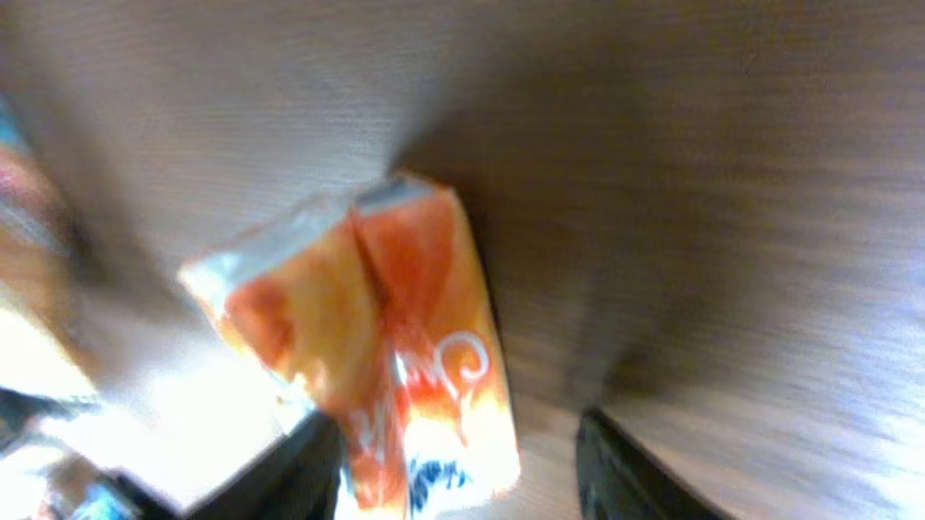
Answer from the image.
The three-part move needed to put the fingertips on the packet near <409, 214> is 0.008 meters left, 0.044 meters up and 0.006 meters forward.
